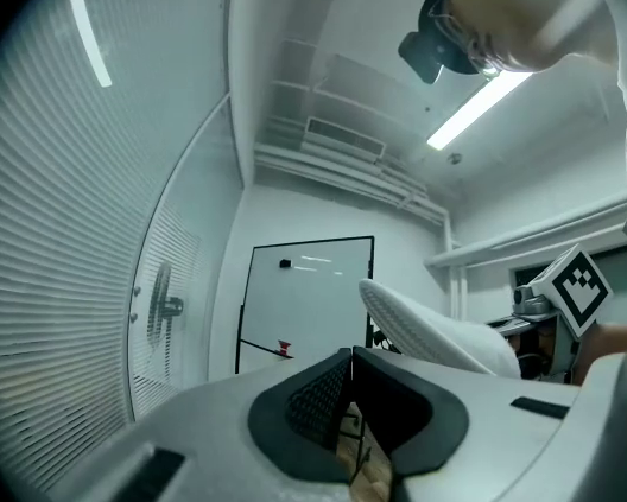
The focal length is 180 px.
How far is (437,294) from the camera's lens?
233.8cm

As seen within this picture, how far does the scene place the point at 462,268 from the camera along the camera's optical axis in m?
2.09

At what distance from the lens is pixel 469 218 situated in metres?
2.08

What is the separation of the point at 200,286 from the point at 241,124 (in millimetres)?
1266

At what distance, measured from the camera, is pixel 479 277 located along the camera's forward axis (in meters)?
1.87

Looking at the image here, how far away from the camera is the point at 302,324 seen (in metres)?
1.20

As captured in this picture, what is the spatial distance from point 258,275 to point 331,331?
0.85 m

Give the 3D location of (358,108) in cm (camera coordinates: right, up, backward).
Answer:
(43.7, 161.8, -168.5)

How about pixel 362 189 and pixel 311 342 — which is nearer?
pixel 311 342

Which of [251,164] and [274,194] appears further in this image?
[274,194]

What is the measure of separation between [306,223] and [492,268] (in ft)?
8.51

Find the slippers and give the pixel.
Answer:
(436,330)

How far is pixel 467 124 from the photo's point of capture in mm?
992

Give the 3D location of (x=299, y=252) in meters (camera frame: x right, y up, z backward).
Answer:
(-0.107, -0.009, -1.408)

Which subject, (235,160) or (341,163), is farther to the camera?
(341,163)

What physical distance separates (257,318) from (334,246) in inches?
35.00

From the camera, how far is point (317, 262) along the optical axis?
1.28 meters

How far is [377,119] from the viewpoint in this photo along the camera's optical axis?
174.9 cm
